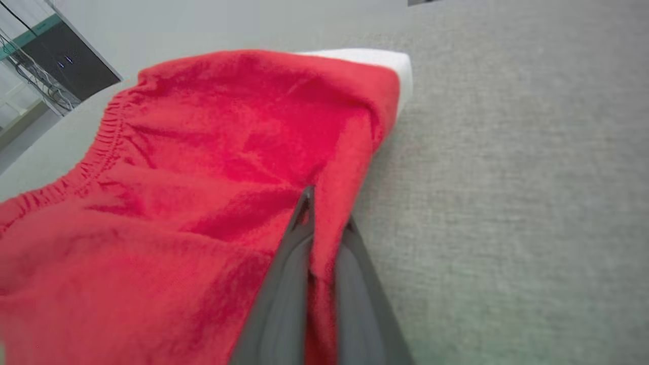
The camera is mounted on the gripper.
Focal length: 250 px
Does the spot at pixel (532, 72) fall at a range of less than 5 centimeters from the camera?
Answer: Nope
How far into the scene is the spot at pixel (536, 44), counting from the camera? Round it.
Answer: ~13 centimeters
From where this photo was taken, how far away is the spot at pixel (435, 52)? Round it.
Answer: ~16 centimeters
